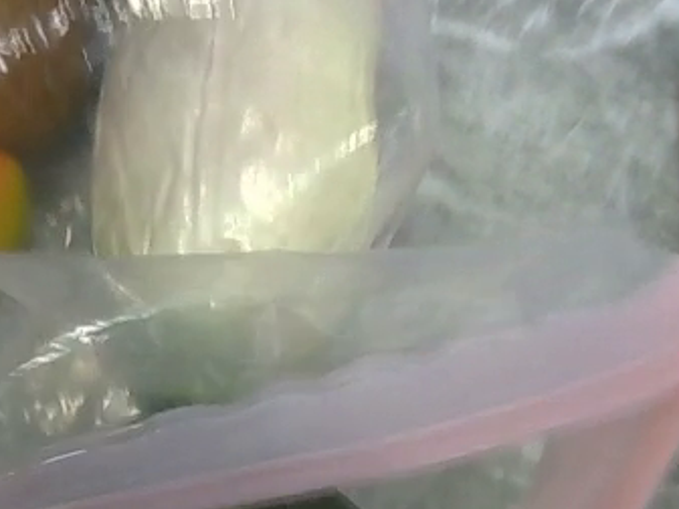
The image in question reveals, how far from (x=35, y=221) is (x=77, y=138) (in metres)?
0.022

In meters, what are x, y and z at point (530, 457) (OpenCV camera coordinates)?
(0.044, 0.048, 0.188)

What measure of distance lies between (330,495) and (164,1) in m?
0.109

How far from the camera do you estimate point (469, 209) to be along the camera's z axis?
201mm

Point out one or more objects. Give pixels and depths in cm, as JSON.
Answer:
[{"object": "bag", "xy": [43, 378], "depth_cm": 14.3}]

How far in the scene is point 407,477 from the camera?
0.585 feet

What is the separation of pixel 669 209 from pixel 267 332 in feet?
0.407

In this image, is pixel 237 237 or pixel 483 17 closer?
pixel 237 237

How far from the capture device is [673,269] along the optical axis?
0.657 ft

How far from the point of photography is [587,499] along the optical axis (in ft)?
0.603

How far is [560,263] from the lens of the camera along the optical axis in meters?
0.199

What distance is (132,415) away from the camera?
14.0 cm

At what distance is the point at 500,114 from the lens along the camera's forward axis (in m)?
0.211

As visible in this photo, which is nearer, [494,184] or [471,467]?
[471,467]

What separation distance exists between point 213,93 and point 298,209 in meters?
0.028

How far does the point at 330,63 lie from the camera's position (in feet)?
0.541

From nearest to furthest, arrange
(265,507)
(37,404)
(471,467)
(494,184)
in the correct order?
(265,507) < (37,404) < (471,467) < (494,184)

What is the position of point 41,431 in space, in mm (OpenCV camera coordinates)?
(-56, 33, 141)
